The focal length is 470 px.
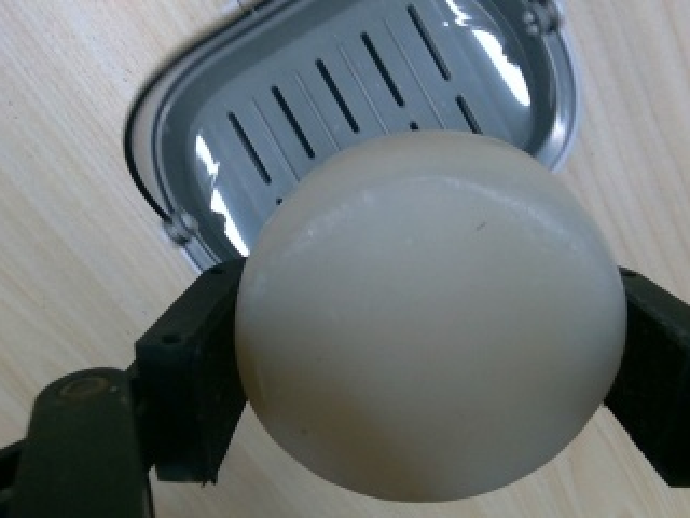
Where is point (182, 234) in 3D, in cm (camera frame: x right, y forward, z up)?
(-6.4, 19.1, 1.0)

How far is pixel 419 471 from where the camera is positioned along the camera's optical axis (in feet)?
0.26

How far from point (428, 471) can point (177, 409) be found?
42mm

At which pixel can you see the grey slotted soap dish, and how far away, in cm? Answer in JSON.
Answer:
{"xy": [285, 98], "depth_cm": 17.4}

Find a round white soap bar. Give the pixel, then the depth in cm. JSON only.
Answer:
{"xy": [432, 314], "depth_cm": 7.0}

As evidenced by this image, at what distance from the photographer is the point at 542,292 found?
68mm

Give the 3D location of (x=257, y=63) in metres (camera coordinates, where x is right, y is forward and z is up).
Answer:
(-0.031, 0.171, 0.070)

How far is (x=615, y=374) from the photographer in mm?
78

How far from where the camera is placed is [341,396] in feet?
0.25

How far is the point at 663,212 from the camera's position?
0.632ft

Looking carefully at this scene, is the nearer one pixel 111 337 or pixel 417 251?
pixel 417 251

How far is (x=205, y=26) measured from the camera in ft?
0.55

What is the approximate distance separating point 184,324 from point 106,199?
0.453 feet

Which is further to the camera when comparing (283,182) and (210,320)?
(283,182)

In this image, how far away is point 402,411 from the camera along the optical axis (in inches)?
2.96

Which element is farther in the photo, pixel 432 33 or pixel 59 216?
pixel 59 216

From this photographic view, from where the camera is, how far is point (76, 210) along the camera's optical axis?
19.0 cm

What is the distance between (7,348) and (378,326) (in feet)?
0.67
